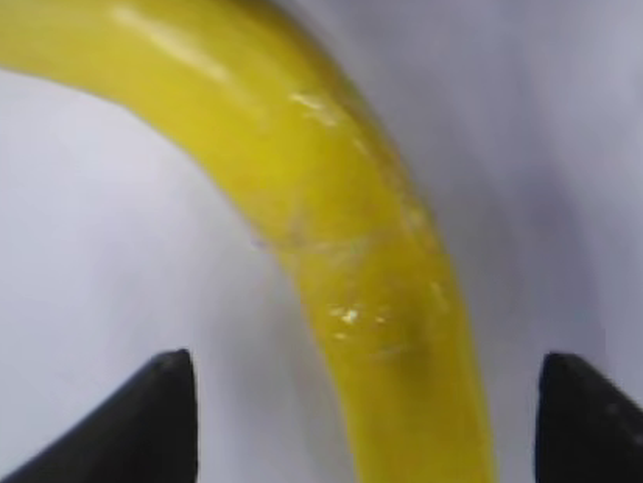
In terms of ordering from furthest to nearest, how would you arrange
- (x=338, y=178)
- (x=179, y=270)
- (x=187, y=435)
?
(x=179, y=270), (x=338, y=178), (x=187, y=435)

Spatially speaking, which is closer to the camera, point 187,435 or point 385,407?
point 187,435

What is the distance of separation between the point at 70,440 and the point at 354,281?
6.6 cm

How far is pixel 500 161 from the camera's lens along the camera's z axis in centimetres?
16.9

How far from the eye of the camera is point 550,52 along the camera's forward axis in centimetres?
16.2

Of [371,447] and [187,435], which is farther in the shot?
[371,447]

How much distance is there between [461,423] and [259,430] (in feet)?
0.182

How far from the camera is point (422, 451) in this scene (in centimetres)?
15.7

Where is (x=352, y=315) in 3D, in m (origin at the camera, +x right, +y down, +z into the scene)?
(0.006, 0.014, 0.148)

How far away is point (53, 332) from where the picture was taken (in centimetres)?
18.2

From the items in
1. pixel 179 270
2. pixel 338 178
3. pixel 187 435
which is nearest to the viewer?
pixel 187 435

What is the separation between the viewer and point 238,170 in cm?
14.2

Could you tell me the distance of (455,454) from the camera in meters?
0.159

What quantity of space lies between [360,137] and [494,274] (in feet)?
0.188

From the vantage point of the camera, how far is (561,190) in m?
0.172

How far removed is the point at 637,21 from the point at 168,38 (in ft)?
0.323

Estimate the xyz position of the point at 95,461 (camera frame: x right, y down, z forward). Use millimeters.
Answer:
(-25, 24, 88)

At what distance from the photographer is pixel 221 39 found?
0.136 meters

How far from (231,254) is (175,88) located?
4.9 centimetres

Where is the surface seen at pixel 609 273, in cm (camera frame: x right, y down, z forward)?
(6.8, 0.8, 17.8)

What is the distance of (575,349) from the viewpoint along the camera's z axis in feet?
0.604

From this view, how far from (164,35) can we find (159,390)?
0.212 ft

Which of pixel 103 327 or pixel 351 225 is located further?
pixel 103 327
